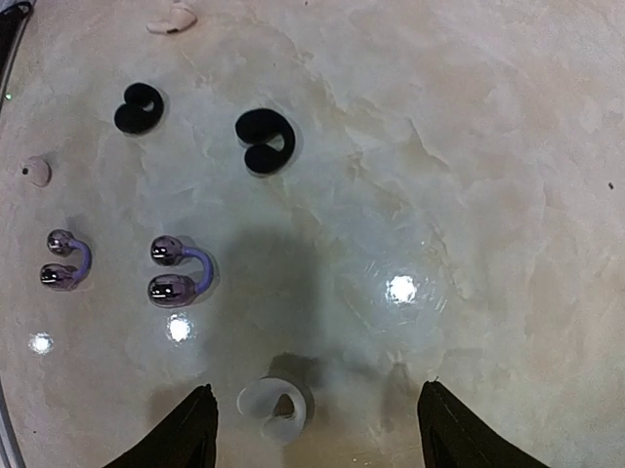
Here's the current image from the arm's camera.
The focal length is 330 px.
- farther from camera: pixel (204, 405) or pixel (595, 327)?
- Pixel (595, 327)
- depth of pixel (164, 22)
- About 155mm
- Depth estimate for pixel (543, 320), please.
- About 115mm
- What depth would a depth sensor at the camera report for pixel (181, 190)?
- About 136mm
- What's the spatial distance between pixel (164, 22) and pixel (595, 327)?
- About 277mm
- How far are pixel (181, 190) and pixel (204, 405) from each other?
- About 90mm
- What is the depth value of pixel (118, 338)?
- About 127mm
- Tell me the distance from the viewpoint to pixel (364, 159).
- About 132mm
